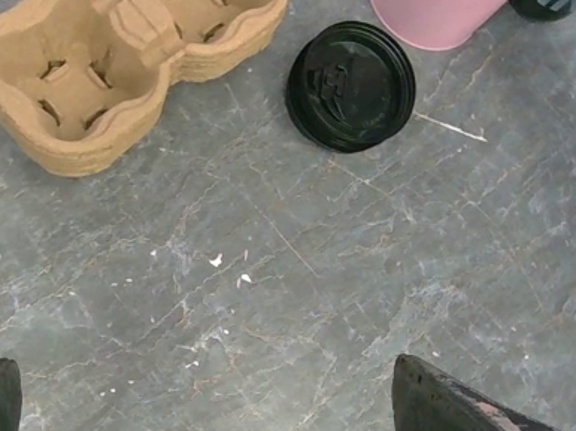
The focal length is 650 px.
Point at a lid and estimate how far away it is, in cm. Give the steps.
Position in the image: (351, 85)
Edge pixels: (290, 117), (407, 58)
Size in pixels = √((407 - 290)² + (117 - 58)²) = 131 px
True size ≈ 10.2 cm
Depth = focal length × true size / size in pixels = 650 × 10.2 / 131 = 50.6 cm
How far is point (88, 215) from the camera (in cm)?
45.9
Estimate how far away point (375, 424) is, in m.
0.477
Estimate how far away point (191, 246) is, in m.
0.471
